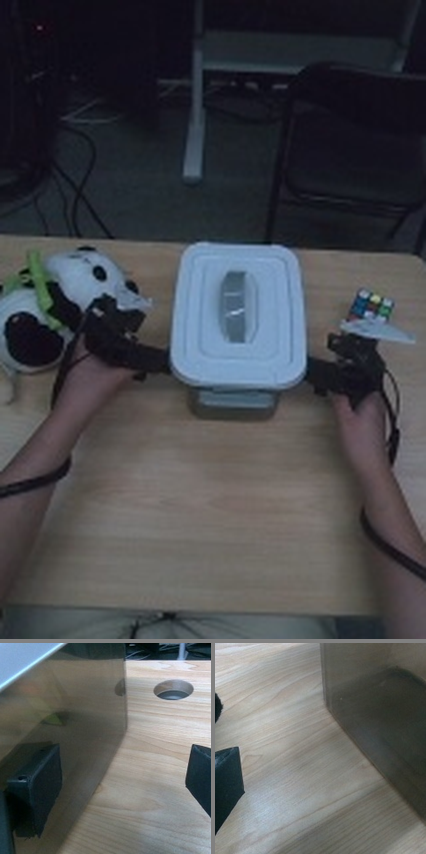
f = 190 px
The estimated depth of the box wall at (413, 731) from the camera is 95 mm.
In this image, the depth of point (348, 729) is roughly 175 mm.
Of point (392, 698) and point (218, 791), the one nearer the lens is point (218, 791).
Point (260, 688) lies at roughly 210 mm from the camera.
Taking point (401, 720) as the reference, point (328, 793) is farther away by 52 mm.
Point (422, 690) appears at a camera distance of 79 mm.
